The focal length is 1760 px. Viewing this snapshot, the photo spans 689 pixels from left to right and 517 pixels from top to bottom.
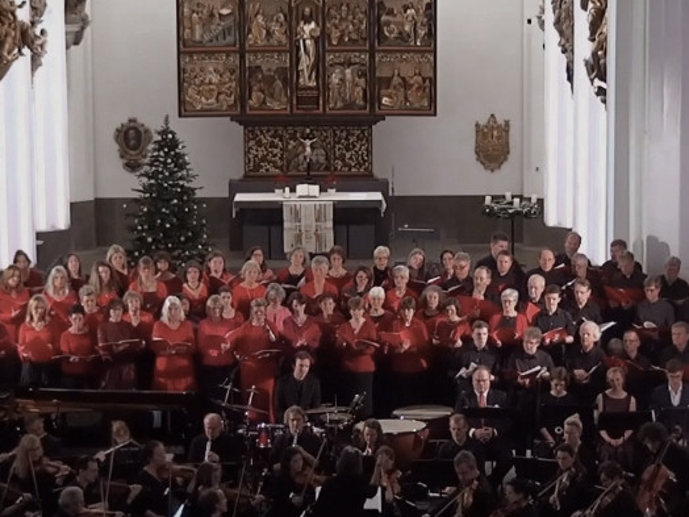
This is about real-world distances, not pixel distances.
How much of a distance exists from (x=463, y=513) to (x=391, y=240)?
17.3 metres

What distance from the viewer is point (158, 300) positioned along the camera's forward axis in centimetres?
1752

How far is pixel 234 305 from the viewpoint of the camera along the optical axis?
56.2 ft

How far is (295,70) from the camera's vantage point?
91.0ft

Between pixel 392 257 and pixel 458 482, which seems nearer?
pixel 458 482

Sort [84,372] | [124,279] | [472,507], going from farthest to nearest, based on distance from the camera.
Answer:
[124,279], [84,372], [472,507]

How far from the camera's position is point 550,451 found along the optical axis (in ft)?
43.5

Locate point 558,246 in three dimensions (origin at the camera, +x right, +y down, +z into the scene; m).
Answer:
(3.42, -0.19, 28.25)

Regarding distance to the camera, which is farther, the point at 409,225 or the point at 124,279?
the point at 409,225

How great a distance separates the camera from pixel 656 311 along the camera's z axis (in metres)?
16.9

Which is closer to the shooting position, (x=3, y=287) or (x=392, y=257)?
(x=3, y=287)

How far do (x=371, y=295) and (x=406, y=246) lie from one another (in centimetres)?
1257

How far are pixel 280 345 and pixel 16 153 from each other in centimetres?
879

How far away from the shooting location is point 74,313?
15.7 m

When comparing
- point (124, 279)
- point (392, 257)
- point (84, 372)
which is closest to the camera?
point (84, 372)

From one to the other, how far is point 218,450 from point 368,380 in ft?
9.65

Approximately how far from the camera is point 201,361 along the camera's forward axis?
15842 millimetres

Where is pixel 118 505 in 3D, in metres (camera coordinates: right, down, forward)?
(-1.58, 1.73, 12.26)

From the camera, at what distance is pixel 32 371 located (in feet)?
51.3

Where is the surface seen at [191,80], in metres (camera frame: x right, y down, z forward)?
(-2.39, -2.77, 27.54)

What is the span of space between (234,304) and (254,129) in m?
11.6

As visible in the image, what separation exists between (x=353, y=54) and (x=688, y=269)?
984 centimetres

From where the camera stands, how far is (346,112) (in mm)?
27886
